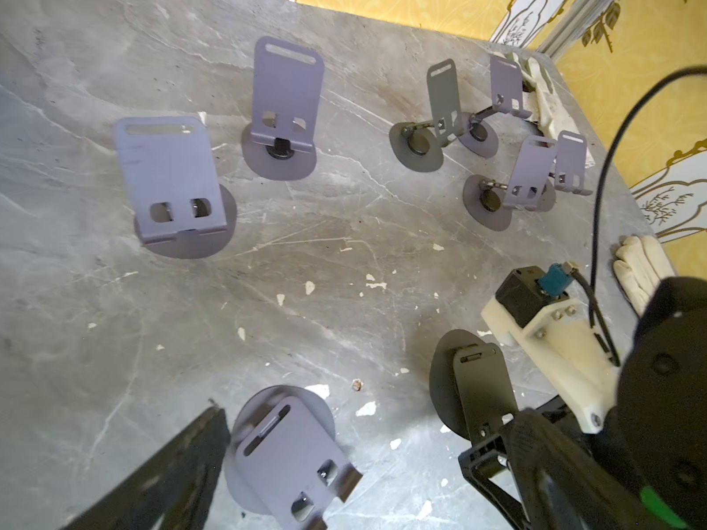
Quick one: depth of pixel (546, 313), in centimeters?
About 18.1 centimeters

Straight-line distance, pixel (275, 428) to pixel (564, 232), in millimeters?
About 474 millimeters

